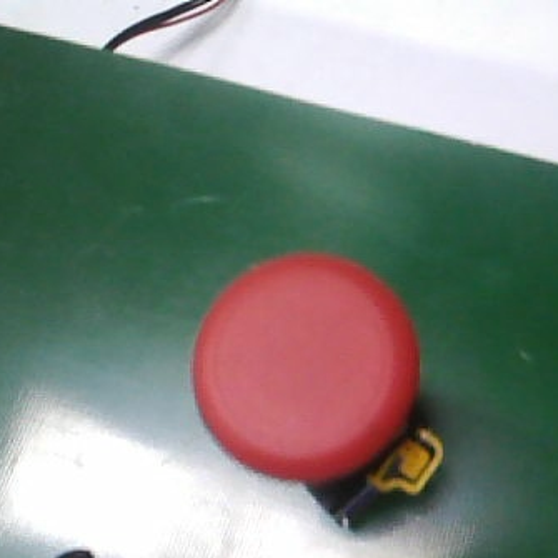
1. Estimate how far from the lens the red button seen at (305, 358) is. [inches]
5.3 in from the camera.
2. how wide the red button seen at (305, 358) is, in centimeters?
Close to 3.8 cm.
